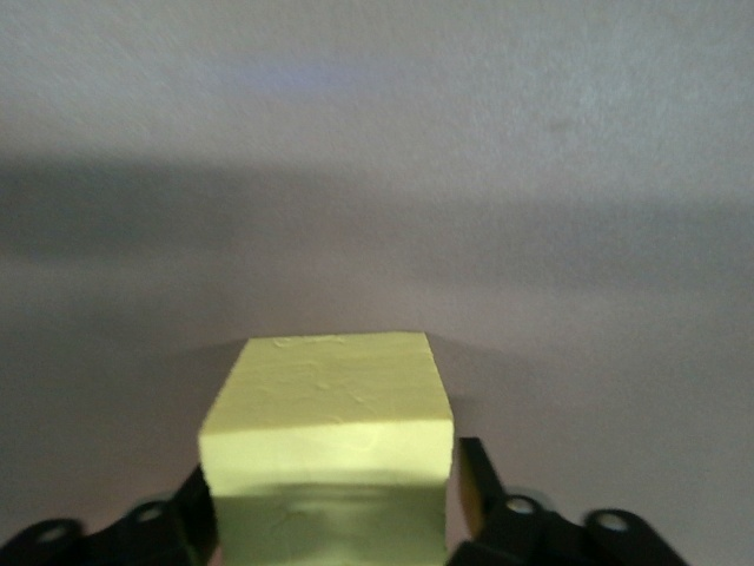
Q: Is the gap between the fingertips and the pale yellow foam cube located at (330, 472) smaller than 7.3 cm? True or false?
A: True
